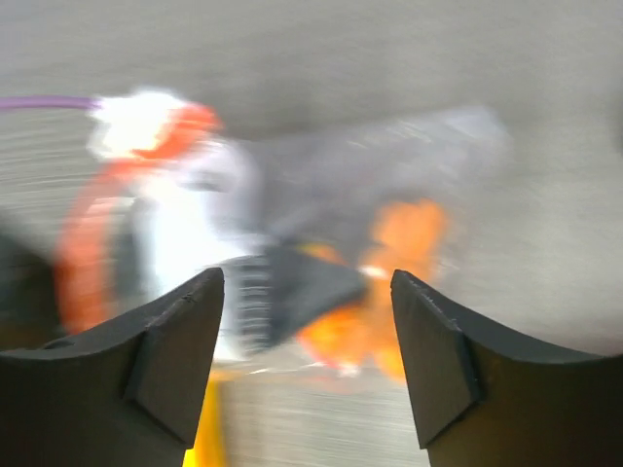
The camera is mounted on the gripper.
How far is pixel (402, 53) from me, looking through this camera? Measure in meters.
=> about 0.291 m
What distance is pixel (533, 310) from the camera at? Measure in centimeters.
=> about 27.5 cm
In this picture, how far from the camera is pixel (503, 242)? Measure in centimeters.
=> about 27.8 cm
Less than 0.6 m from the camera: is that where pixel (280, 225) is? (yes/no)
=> yes
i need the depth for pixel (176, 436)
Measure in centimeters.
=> about 10.0 cm
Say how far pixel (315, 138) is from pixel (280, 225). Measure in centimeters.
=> about 7.9 cm
